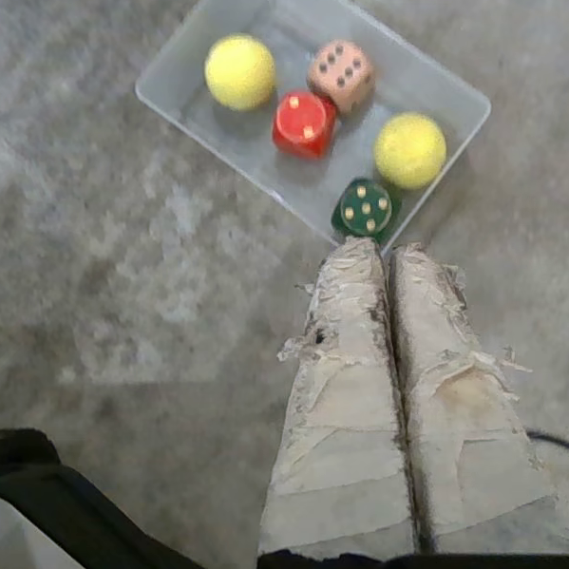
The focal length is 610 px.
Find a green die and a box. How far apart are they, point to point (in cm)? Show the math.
Green die: pixel (367, 209), depth ≈ 53.5 cm
Box: pixel (263, 3), depth ≈ 60.9 cm
Offset in the image plane ≈ 23.9 cm
Depth offset = 60.9 - 53.5 = 7.4 cm
Distance = √(offset in the image plane² + depth offset²) = √(23.9² + 7.4²) = 25.0 cm
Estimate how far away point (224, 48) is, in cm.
55.1
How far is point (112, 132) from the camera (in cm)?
61.0
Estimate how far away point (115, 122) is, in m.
0.610
